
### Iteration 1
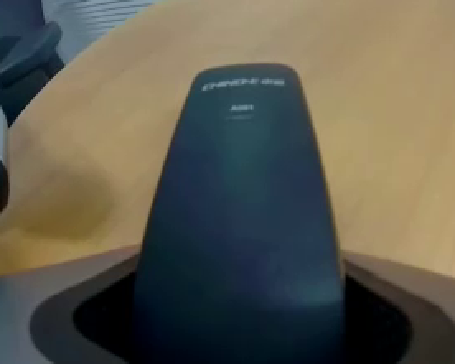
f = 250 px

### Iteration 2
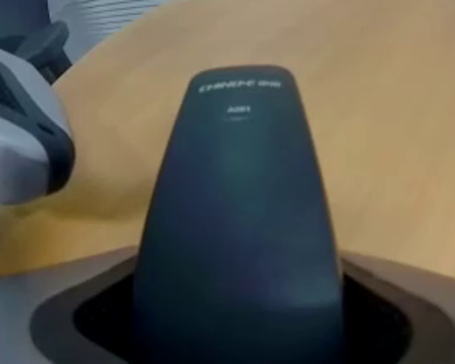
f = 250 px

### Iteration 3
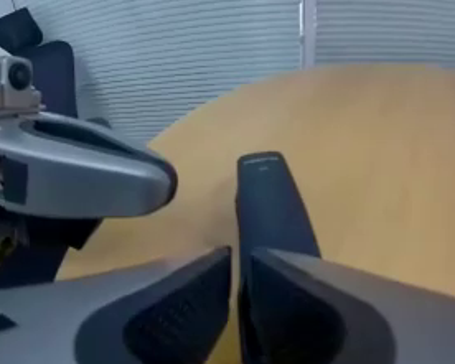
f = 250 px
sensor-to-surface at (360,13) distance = 55.7 cm
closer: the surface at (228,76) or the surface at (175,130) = the surface at (175,130)
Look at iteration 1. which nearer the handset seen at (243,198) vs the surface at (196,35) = the handset seen at (243,198)
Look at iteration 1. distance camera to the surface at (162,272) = 7.4 cm
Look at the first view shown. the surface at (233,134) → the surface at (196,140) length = 1.4 cm
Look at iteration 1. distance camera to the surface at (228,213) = 8.0 cm
